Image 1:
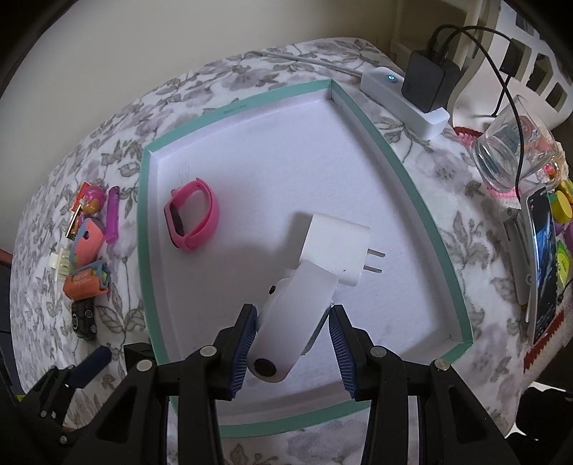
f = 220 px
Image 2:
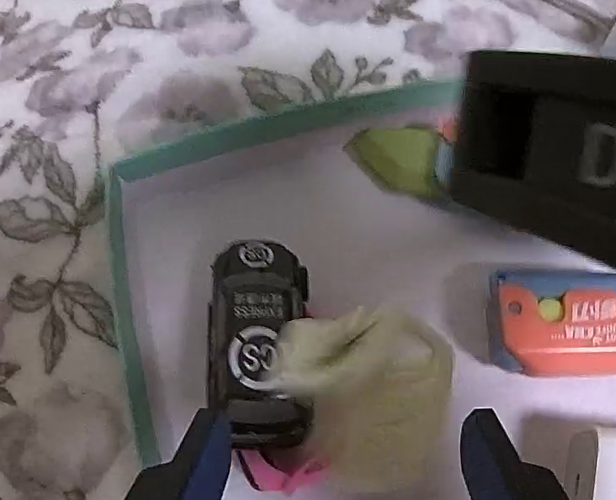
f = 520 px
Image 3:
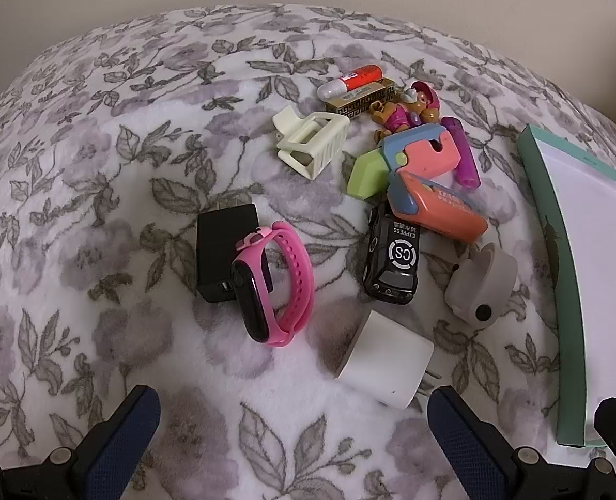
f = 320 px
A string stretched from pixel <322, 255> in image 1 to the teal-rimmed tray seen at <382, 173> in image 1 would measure 4.1 inches.
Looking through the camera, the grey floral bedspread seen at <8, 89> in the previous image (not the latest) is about 10.6 inches away.
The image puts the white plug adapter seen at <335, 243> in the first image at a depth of 5.5 inches.
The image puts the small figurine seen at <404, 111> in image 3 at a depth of 9.7 inches.
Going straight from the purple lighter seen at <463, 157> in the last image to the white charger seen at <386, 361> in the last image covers 7.5 inches.
